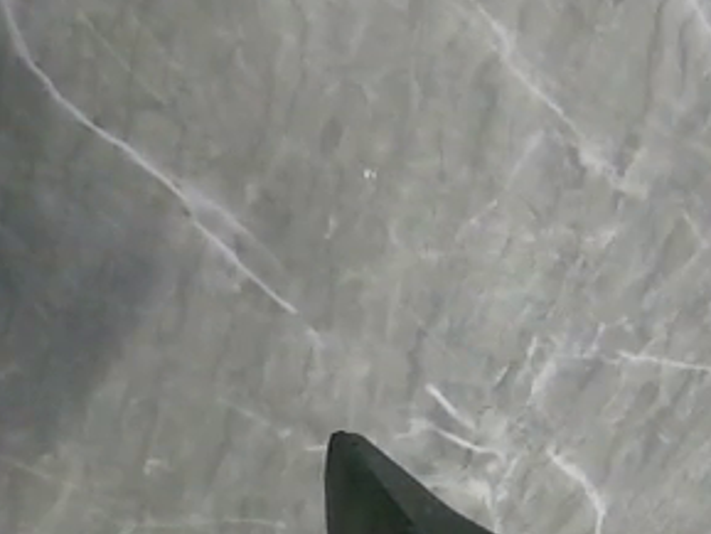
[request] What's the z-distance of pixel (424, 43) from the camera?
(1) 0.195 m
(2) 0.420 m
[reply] (1) 0.195 m
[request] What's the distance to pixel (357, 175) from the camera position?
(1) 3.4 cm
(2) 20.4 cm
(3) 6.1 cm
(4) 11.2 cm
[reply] (2) 20.4 cm
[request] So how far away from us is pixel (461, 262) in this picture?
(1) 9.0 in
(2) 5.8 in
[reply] (1) 9.0 in
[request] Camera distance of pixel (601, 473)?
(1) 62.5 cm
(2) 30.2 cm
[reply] (2) 30.2 cm
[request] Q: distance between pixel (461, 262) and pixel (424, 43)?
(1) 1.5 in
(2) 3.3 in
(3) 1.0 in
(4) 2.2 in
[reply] (4) 2.2 in
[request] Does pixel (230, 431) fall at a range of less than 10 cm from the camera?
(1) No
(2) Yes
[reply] (1) No
